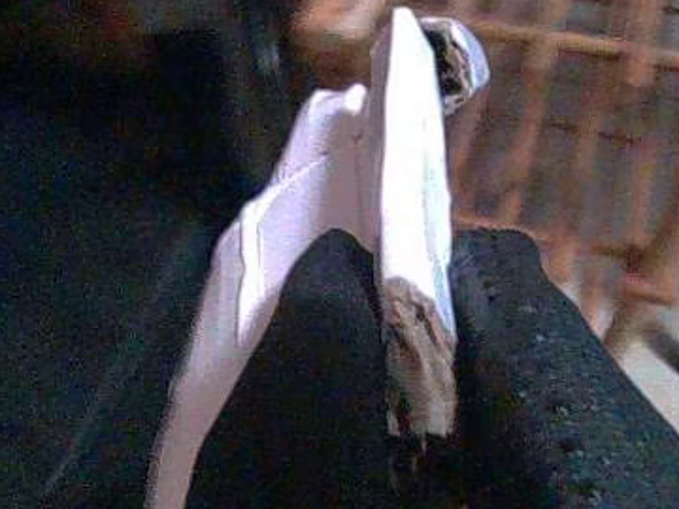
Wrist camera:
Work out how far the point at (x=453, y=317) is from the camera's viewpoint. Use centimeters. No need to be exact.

8 cm from the camera.

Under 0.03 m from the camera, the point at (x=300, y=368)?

No

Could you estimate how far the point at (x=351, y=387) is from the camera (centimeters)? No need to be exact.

I'd estimate 7 cm.

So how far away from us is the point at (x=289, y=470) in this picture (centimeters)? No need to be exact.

It's roughly 6 cm from the lens.

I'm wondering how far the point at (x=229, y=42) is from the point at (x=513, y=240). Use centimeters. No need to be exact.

It's about 36 cm.

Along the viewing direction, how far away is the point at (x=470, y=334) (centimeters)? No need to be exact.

The depth is 7 cm.

